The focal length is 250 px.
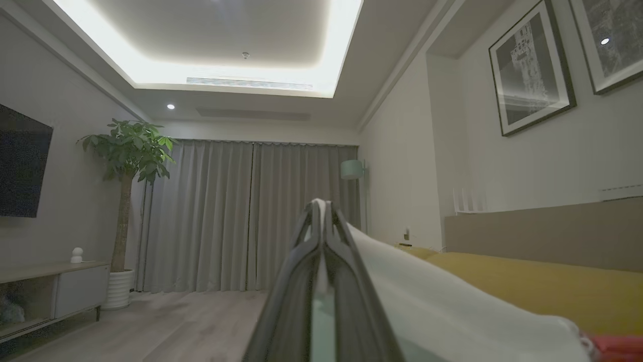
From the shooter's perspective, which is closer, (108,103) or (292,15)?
(292,15)

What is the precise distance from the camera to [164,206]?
3.21m

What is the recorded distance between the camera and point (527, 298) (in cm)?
72.1

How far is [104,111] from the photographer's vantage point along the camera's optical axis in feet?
8.07

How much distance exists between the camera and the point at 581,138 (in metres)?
1.06

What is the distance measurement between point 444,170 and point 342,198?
6.406 feet

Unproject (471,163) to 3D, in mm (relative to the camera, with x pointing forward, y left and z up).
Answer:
(1746, -1088, 205)

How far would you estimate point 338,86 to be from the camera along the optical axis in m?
2.72

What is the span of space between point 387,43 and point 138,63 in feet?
8.21

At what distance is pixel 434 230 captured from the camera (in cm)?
172.2

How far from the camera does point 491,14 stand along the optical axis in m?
1.53

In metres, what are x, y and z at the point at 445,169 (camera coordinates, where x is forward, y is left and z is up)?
(1.725, -0.884, 0.159)

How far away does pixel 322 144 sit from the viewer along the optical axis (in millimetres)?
3651

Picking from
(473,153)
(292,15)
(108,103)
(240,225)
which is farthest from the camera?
(240,225)

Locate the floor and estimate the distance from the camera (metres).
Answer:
[191, 322], 2.066 metres

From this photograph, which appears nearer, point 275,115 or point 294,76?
point 294,76

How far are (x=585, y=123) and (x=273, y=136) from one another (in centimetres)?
318.6

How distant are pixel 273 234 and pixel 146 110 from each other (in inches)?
91.18
